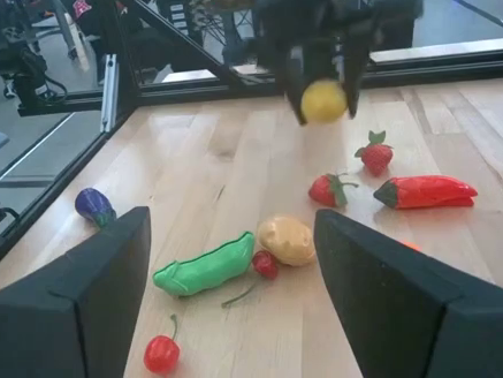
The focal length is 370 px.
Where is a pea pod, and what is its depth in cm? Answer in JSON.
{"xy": [190, 276], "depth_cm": 31.3}
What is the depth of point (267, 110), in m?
0.626
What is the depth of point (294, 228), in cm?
32.3
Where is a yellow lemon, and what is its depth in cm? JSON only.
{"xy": [322, 99], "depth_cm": 34.8}
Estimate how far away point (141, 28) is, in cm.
70.0
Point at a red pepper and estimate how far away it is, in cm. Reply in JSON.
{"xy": [417, 191], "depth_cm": 35.1}
